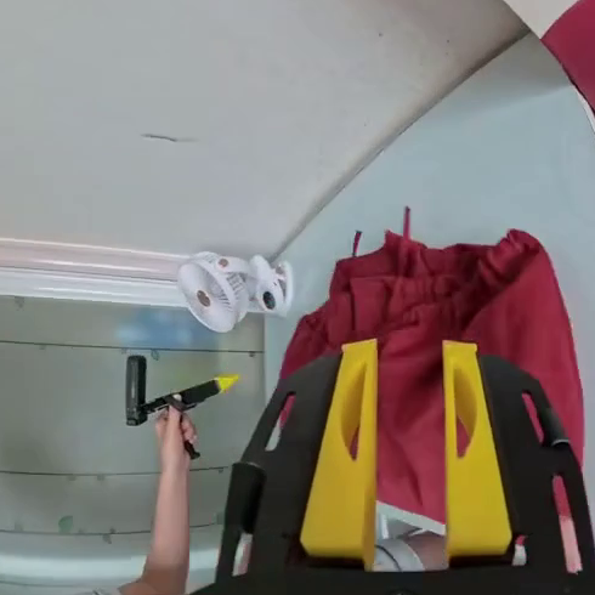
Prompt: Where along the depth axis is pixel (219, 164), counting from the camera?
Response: ~643 millimetres

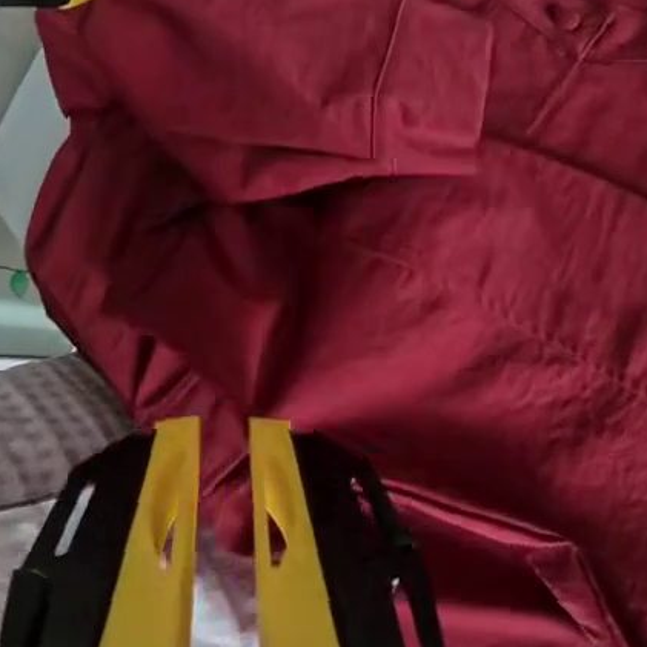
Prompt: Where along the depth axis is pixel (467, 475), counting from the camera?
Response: ~206 millimetres

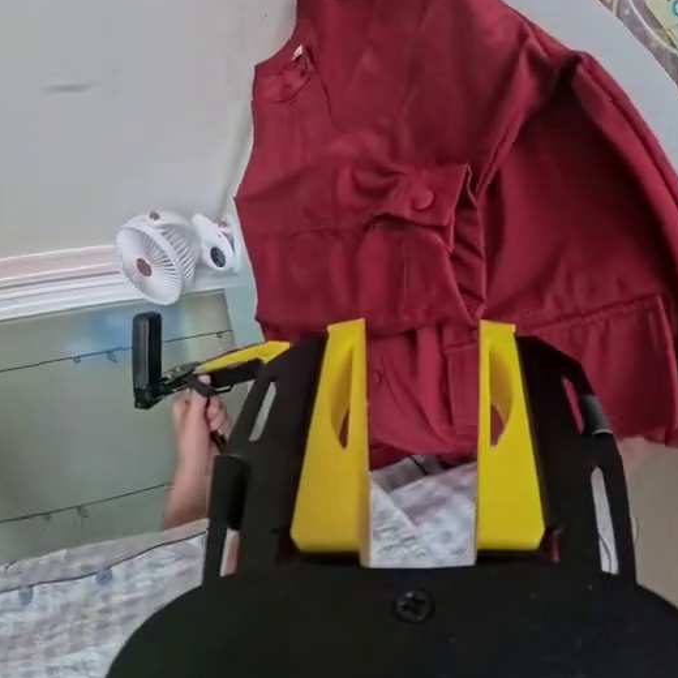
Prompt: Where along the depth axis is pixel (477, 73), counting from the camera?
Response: ~195 millimetres

